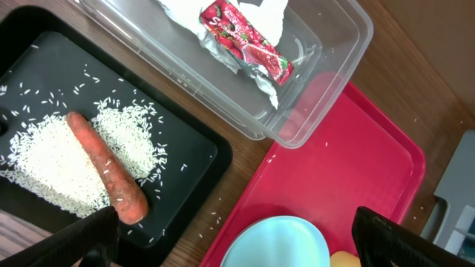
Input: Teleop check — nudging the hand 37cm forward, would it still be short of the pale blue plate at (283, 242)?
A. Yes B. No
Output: B
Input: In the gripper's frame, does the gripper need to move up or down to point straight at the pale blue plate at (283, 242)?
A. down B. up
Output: A
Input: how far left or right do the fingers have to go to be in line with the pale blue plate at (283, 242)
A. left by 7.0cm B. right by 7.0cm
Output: B
